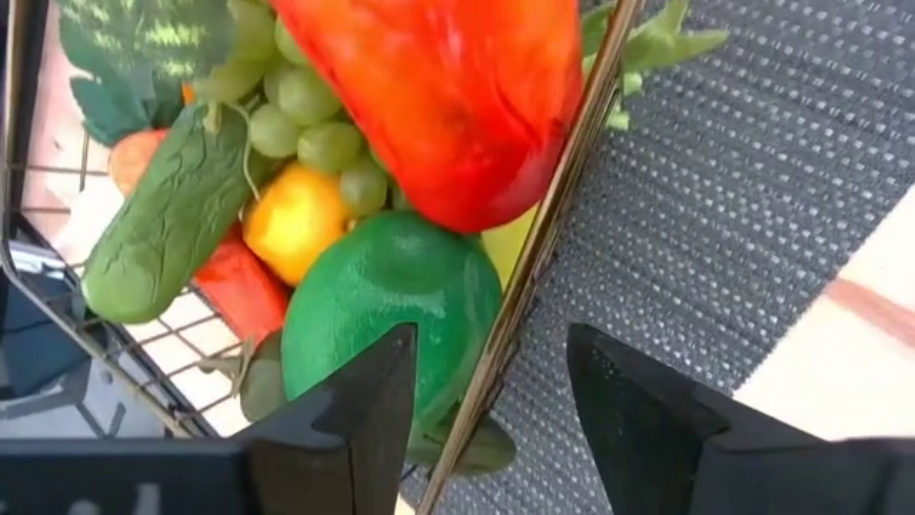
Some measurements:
What's the length of the vector from the green fruit located at (405, 271) to the red pepper located at (452, 73)? Round it. Write numbers in words.
six centimetres

Which is nearer in depth, the green fruit located at (405, 271) or the red pepper located at (452, 73)?
the red pepper

In this picture, how far from the camera is the cucumber located at (166, 229)? Round it. Write numbers in words.
sixteen centimetres

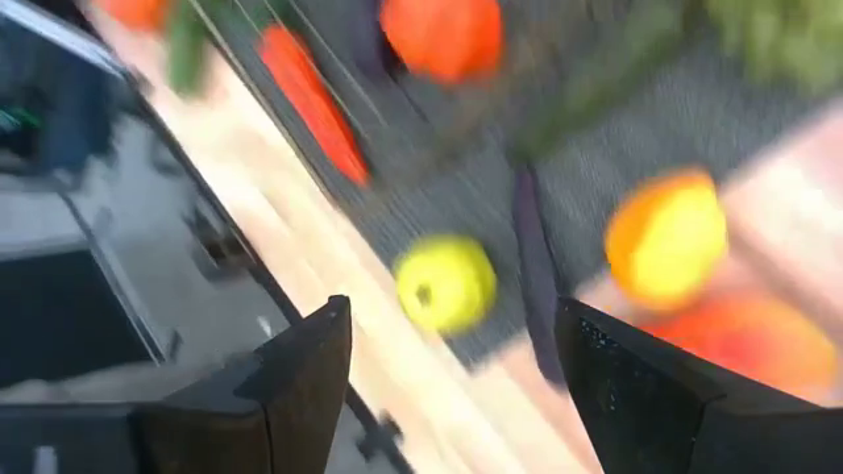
What's the length of the vector from the orange-yellow fruit located at (665, 231) to the green apple located at (445, 282)? Round it. Write numbers in words.
thirteen centimetres

Which is nearer in depth, the green apple or the red pepper?
the green apple

In this picture, how far from the camera is the orange-yellow fruit located at (665, 231)? Round it. Write numbers in words.
twenty-three centimetres

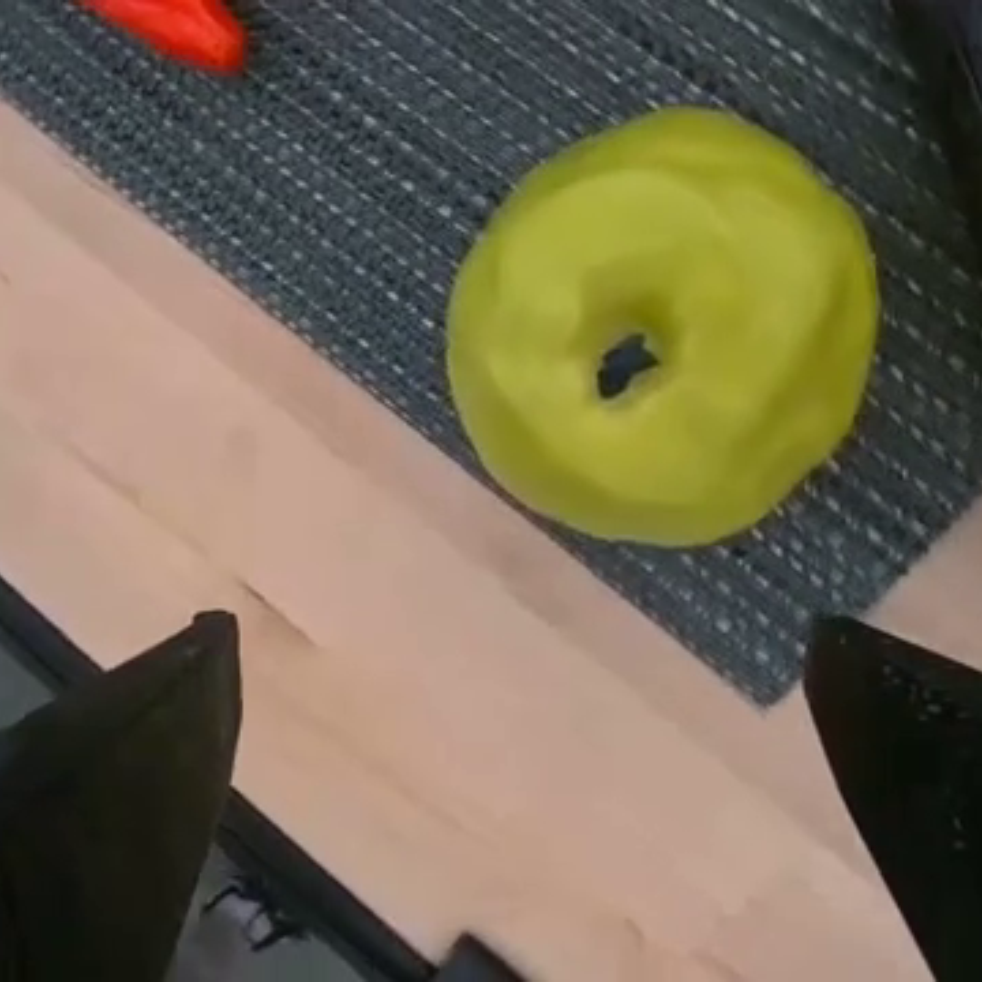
What's the length of the vector from the apple located at (664, 301) to the red pepper located at (216, 45)? Round it. Write numbers in words.
thirteen centimetres

Which is nearer in depth, the apple or the red pepper?
the apple

